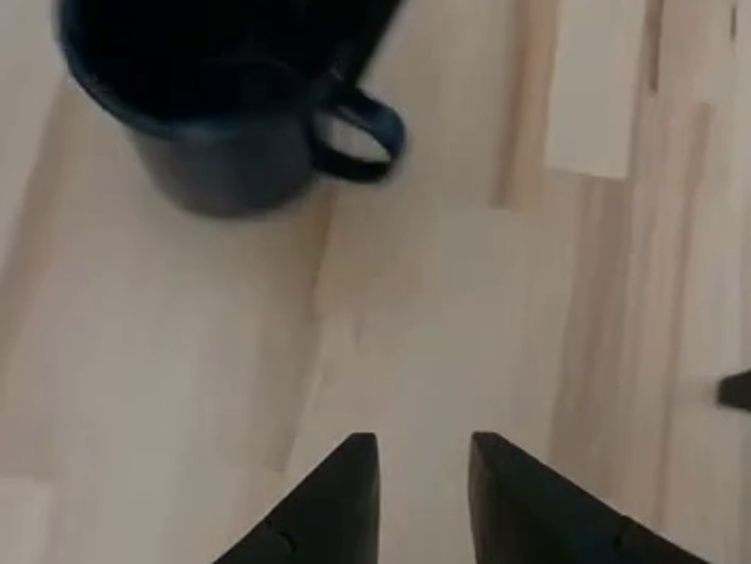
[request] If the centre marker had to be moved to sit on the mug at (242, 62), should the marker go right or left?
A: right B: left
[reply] B
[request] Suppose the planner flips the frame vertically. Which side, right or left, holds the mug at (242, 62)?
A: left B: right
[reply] A
